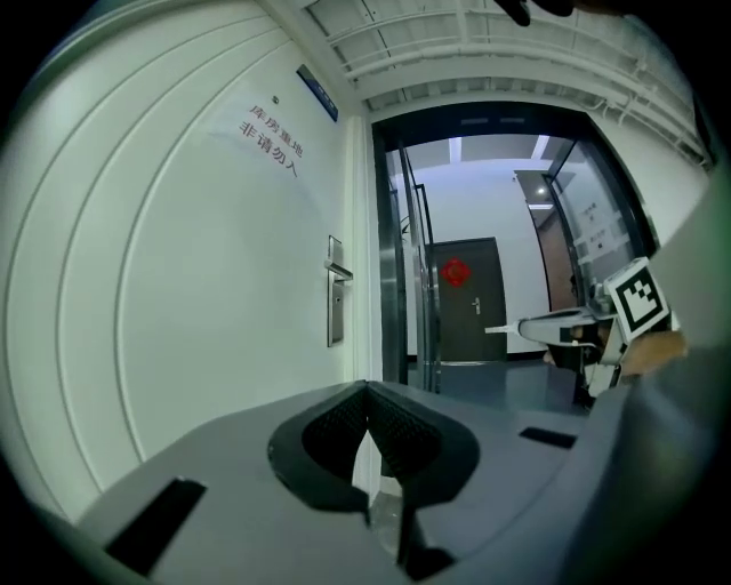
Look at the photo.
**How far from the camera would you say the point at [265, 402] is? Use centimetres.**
26.6 cm

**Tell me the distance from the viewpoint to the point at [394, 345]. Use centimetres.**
78.8 cm

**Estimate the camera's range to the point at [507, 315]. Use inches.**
104.3 in

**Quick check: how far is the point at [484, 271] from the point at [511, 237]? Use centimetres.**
95.1 cm

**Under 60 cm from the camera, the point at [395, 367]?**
No

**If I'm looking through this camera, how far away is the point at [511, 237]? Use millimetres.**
2731 mm

